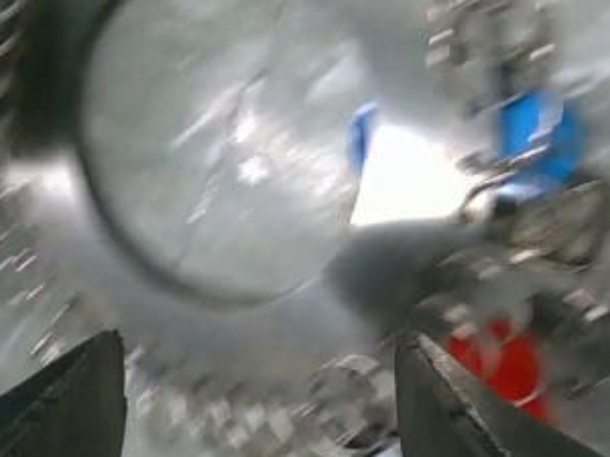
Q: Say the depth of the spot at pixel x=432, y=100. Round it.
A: 7in.
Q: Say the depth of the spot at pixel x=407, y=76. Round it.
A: 7in.
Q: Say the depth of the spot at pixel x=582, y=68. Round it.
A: 6in.
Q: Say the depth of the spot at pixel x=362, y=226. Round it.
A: 7in.
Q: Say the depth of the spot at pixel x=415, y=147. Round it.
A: 7in.
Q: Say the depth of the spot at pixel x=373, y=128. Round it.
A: 7in.
